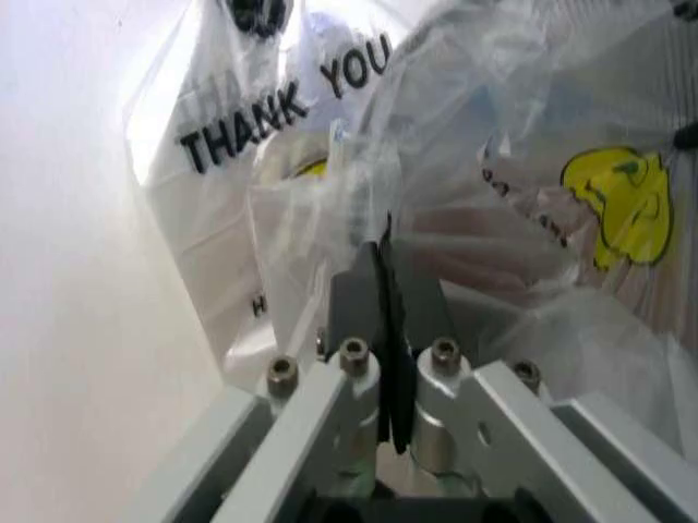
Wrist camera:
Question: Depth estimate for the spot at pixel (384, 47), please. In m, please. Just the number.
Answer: 0.39

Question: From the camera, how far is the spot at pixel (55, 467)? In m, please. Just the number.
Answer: 0.37

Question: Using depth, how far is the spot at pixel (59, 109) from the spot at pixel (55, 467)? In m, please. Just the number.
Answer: 0.27

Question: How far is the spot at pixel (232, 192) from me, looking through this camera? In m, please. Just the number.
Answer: 0.37

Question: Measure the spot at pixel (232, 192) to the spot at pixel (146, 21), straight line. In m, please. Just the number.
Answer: 0.15

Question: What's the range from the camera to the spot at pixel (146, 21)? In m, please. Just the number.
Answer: 0.34

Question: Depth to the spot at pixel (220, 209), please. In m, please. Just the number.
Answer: 0.37

